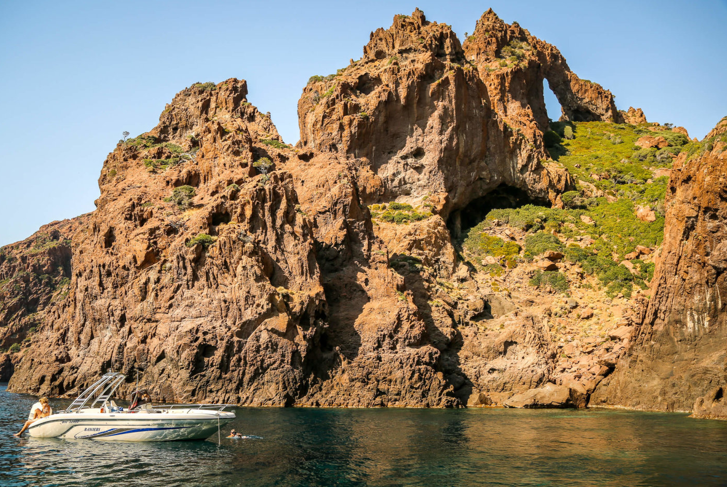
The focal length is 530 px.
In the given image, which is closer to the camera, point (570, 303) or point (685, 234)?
point (685, 234)

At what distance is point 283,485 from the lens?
19655 mm

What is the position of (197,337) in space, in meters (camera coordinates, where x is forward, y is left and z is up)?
(43.62, 13.82, -7.82)

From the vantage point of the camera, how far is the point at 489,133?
7459 cm

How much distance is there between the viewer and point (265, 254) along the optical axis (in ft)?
159

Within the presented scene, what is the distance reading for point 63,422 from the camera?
2756 cm

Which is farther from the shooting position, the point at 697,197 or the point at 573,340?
the point at 573,340

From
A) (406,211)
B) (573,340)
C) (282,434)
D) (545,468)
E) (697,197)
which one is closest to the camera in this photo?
(545,468)

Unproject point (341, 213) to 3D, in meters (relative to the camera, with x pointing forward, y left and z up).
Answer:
(55.04, 2.26, 3.17)

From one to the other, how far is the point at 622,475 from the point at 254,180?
4022 centimetres

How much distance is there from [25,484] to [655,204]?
7246 cm

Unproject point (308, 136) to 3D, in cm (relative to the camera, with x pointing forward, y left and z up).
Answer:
(7180, 745, 1456)

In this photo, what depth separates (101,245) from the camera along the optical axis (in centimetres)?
5166

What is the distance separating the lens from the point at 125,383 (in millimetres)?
46259

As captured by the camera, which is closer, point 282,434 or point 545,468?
point 545,468

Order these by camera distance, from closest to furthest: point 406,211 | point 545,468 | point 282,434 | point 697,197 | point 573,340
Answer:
point 545,468 → point 282,434 → point 697,197 → point 573,340 → point 406,211

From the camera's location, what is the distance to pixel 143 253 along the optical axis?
160 feet

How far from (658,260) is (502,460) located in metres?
28.6

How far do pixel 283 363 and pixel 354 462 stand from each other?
21.0 meters

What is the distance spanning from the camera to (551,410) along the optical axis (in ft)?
143

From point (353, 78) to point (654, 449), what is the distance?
58756 mm

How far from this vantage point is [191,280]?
153 feet

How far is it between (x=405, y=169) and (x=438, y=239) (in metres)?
12.8
